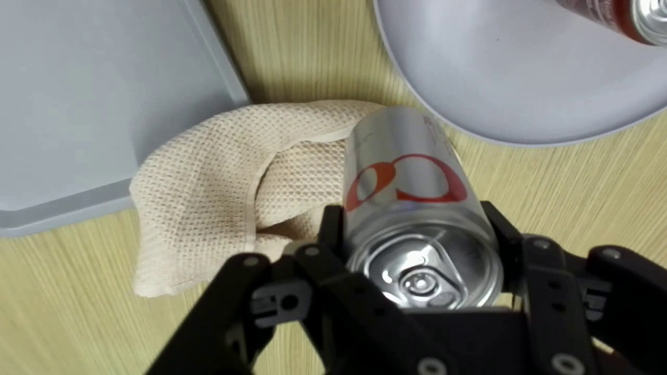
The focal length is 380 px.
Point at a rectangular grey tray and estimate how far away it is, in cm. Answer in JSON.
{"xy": [119, 74], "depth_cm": 27.3}
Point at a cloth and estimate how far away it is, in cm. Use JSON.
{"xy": [235, 186], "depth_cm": 30.2}
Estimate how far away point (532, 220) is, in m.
0.36
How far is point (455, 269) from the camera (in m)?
0.13
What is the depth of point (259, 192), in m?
0.31
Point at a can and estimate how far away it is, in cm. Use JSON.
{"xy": [420, 237], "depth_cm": 12.7}
